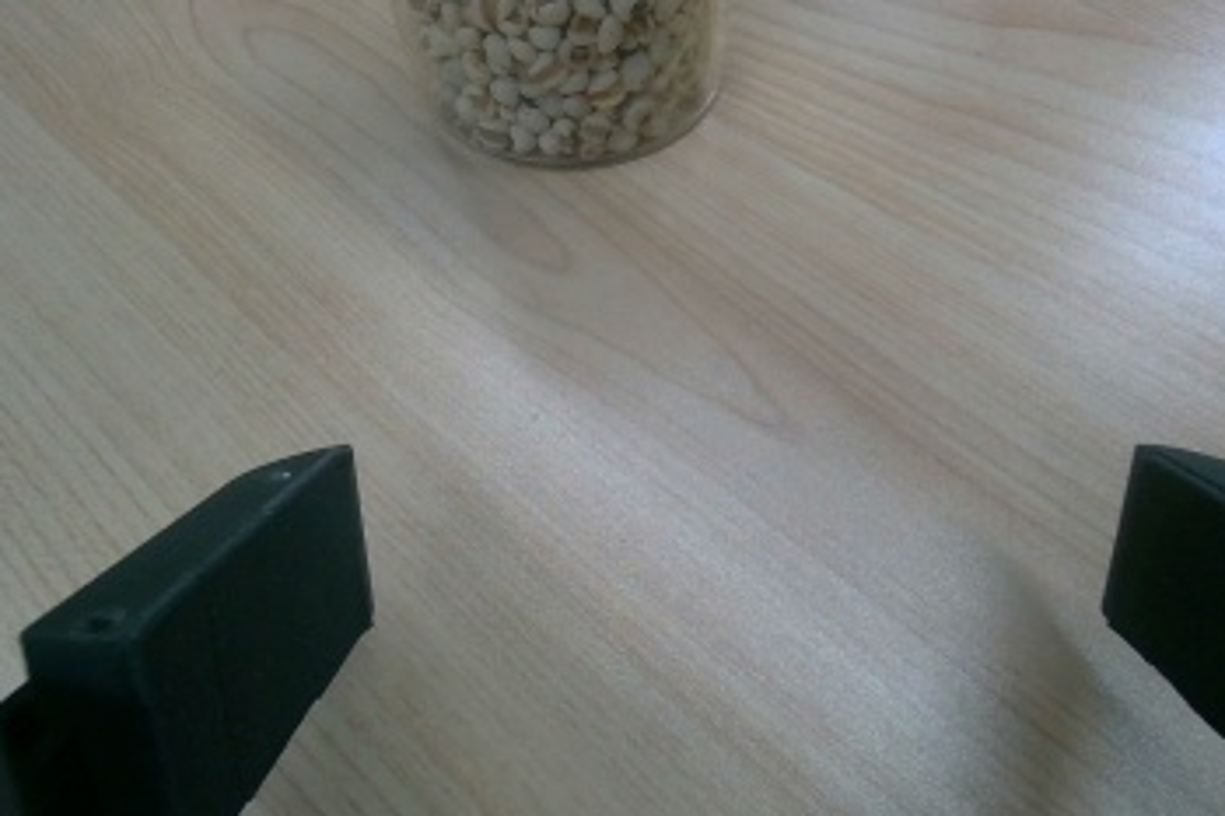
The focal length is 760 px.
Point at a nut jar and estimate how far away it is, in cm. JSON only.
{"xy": [561, 68], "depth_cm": 14.8}
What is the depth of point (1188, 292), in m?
0.15
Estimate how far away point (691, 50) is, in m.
0.16
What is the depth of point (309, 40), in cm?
19.1
